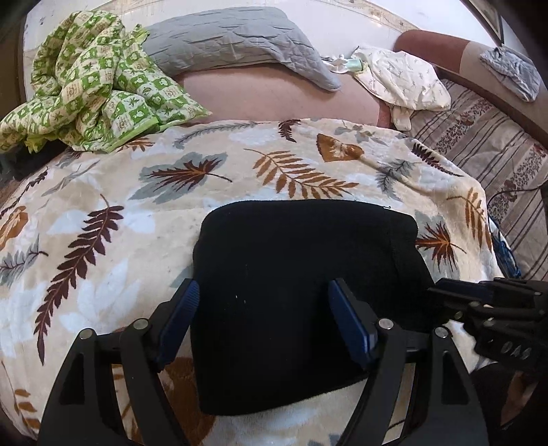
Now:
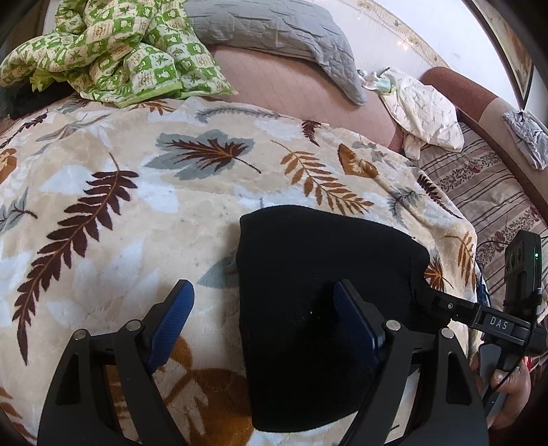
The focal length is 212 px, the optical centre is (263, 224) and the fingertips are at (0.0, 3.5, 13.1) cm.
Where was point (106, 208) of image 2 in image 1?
[100, 239]
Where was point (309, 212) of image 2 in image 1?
[260, 205]
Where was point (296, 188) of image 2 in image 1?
[268, 187]
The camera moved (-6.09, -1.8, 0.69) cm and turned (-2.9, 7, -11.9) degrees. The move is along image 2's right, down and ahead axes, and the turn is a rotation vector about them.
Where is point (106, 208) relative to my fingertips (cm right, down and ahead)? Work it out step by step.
Match in image 1: (100, 239)
Lens distortion: too large to triangulate
Depth ≈ 15.9 cm
Right of the camera ≈ -14.7 cm
Down from the camera ≈ -1.4 cm
Offset = (right, down, depth) − fingertips = (-14.7, -1.4, 15.9) − (0.0, 3.5, 13.1) = (-14.7, -4.9, 2.8) cm
Is that point where the fingertips would close? no
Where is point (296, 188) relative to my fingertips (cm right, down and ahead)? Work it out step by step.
Match in image 1: (268, 187)
Lens distortion: small
Without the rotation = (268, 187) rotated by (2.9, -7, 11.9) degrees = (251, 175)
Shift in x = 251 − 296 = -45 px
Pixels from centre = 251 − 263 = -12 px
Depth = (focal length × move right − pixels from centre × move ahead) / shift = (212 × (-6.09) − (-12) × 0.69) / (-45) = (-1291.08 − (-8.28)) / (-45) = -1282.8 / (-45) = 28.5 cm
Right of the camera ≈ 4.6 cm
Down from the camera ≈ -4.9 cm
Offset = (right, down, depth) − fingertips = (4.6, -4.9, 28.5) − (0.0, 3.5, 13.1) = (4.6, -8.4, 15.4) cm
Is that point where the fingertips would close? no
